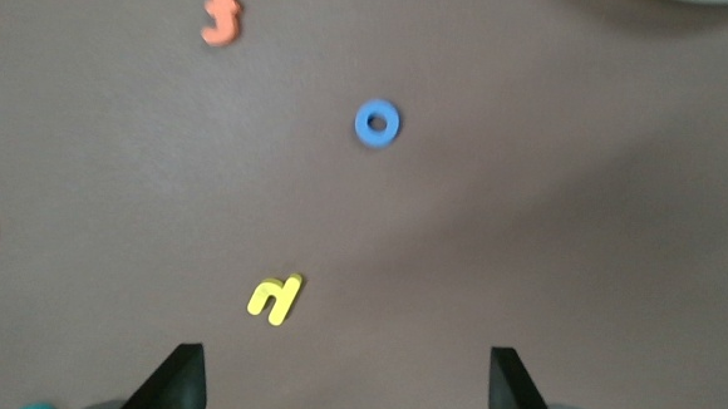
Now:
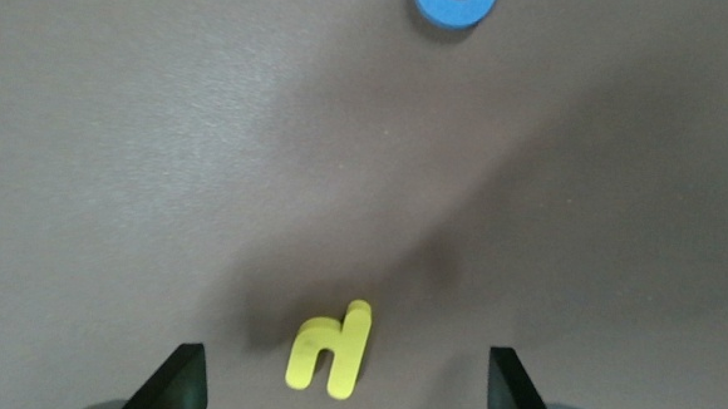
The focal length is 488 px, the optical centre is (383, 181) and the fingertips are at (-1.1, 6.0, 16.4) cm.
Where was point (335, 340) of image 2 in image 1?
[278, 291]
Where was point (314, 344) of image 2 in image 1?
[266, 291]
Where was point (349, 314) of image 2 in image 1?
[289, 279]
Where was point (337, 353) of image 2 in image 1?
[278, 298]
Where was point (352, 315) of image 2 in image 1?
[290, 280]
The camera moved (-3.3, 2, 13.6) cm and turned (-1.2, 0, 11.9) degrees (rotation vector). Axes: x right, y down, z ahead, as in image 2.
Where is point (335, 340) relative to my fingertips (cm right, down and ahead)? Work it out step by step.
In image 1: (278, 291)
Lens distortion: small
Corrected for the turn = (278, 291) rotated by (1.2, 0, -11.9) degrees = (302, 300)
Disparity in y = 300 − 340 = -40 px
Pixels from centre = 300 − 181 = 119 px
Depth = (focal length × move down − pixels from centre × move ahead) / disparity = (488 × 2 − 119 × 13.6) / (-40) = (976 − 1618.4) / (-40) = -642.4 / (-40) = 16.1 cm
Right of the camera = (x − centre x) × depth / focal length = (335 − 383) × 16.1 / 488 = -1.6 cm
Down from the camera = (y − centre y) × depth / focal length = (340 − 181) × 16.1 / 488 = 5.2 cm
From the fingertips = (right, down, depth) − fingertips = (-1.6, 5.2, 16.1) − (-1.1, 6.0, 16.4) = (-0.5, -0.8, -0.3) cm
If I closed now, would that point be between the fingertips? yes
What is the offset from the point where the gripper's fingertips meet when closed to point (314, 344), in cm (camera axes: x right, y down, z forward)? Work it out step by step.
In image 1: (266, 291)
Lens distortion: small
Corrected for the turn = (266, 291) rotated by (1.2, 0, -11.9) degrees = (291, 302)
Disparity in y = 302 − 344 = -42 px
Pixels from centre = 302 − 181 = 121 px
Depth = (focal length × move down − pixels from centre × move ahead) / disparity = (488 × 2 − 121 × 13.6) / (-42) = (976 − 1645.6) / (-42) = -669.6 / (-42) = 15.9 cm
Right of the camera = (x − centre x) × depth / focal length = (314 − 383) × 15.9 / 488 = -2.2 cm
Down from the camera = (y − centre y) × depth / focal length = (344 − 181) × 15.9 / 488 = 5.3 cm
From the fingertips = (right, down, depth) − fingertips = (-2.2, 5.3, 15.9) − (-1.1, 6.0, 16.4) = (-1.1, -0.7, -0.5) cm
If I closed now, would that point be between the fingertips? yes
